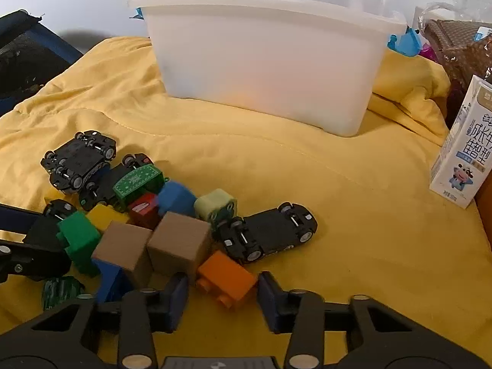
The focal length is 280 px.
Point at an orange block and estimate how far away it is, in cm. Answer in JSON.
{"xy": [226, 281], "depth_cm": 15.1}
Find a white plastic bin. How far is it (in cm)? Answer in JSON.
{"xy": [264, 52], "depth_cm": 22.7}
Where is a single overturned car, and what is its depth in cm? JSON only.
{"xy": [266, 231], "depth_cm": 17.7}
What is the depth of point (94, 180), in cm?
20.9
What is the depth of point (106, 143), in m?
0.223
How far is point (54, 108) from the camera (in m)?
0.314
